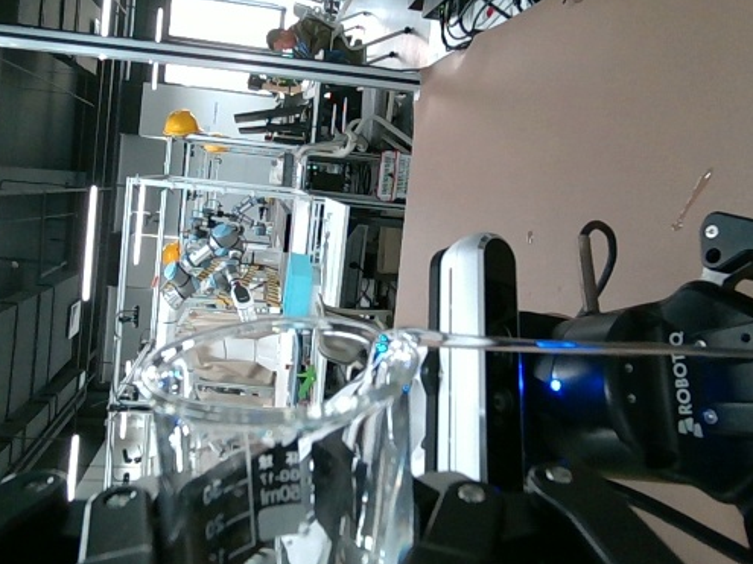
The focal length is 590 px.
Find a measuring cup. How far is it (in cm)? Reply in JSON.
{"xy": [286, 484], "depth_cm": 9.7}
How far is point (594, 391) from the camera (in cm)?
19.2
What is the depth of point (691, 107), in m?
0.500
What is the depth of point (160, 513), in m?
0.097
